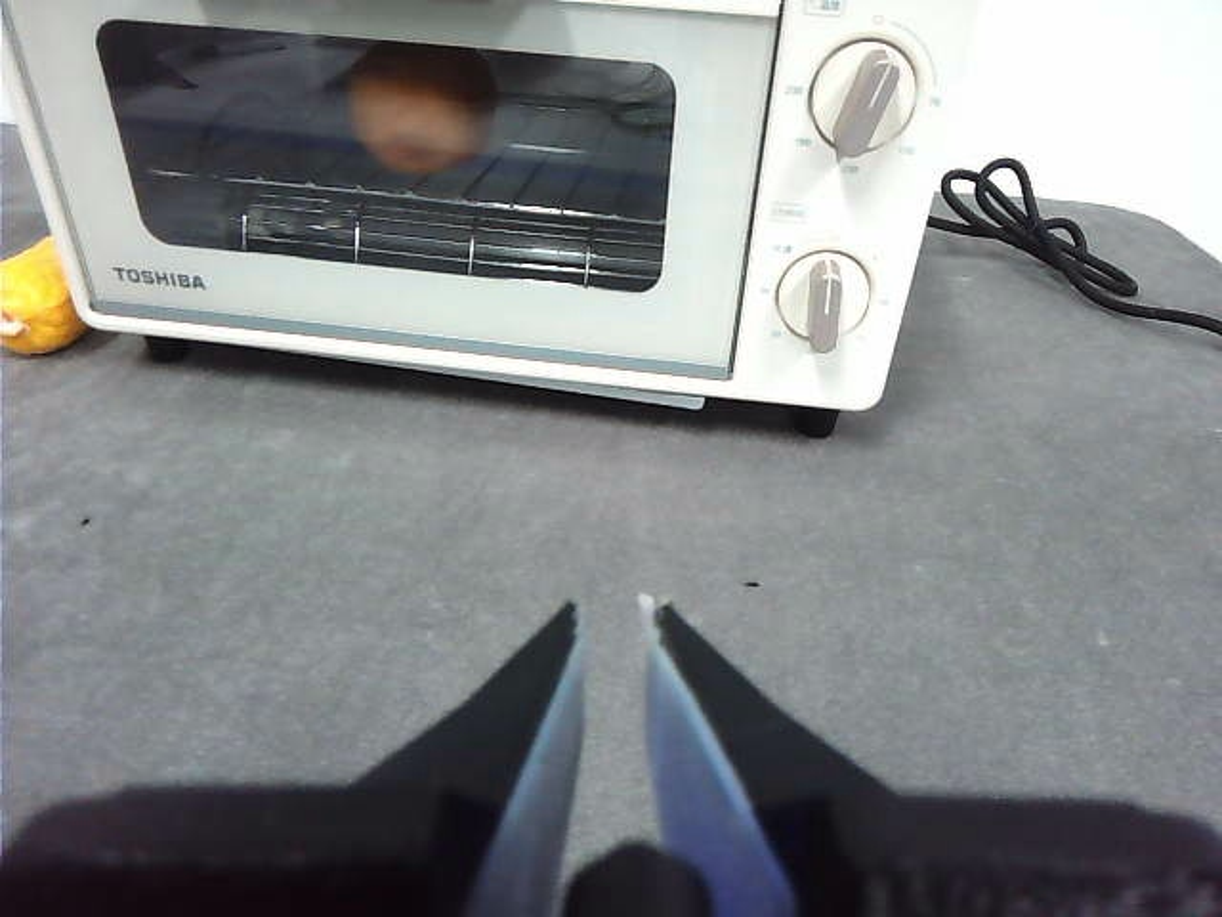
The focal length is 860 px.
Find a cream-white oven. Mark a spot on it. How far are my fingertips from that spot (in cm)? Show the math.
Where the fingertips would meet: at (625, 621), depth ≈ 13.4 cm
Cream-white oven: at (631, 199), depth ≈ 33.8 cm
Ahead = object depth - fingertip depth = 33.8 - 13.4 = 20.4 cm
Right of the fingertips ≈ 0.2 cm
Down from the fingertips ≈ -12.6 cm
Straight-line distance = √(ahead² + right² + down²) = √(20.4² + 0.2² + (-12.6)²) = 24.0 cm
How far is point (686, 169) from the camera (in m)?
0.328
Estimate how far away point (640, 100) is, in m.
0.316
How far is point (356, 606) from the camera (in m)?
0.294
